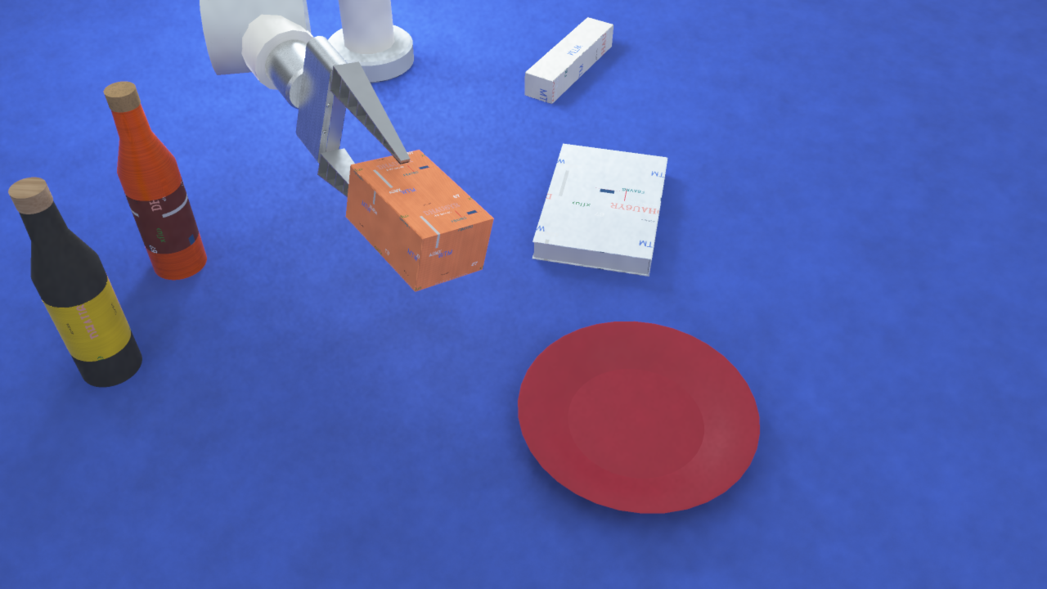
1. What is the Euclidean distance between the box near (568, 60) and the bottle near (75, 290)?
Around 30.2 inches
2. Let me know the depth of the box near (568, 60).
Around 50.9 inches
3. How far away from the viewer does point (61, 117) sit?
Around 48.7 inches
